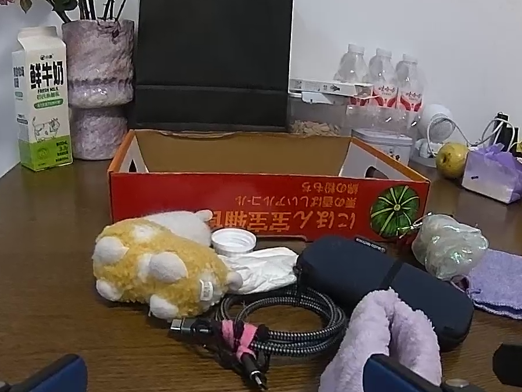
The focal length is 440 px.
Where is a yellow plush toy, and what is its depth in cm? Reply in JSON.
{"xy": [141, 260], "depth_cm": 28.4}
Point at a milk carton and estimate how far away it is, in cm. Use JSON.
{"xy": [39, 64], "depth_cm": 57.5}
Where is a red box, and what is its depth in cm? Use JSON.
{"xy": [267, 184], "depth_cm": 39.7}
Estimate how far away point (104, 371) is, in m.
0.250
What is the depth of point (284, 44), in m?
0.644
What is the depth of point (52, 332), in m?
0.282
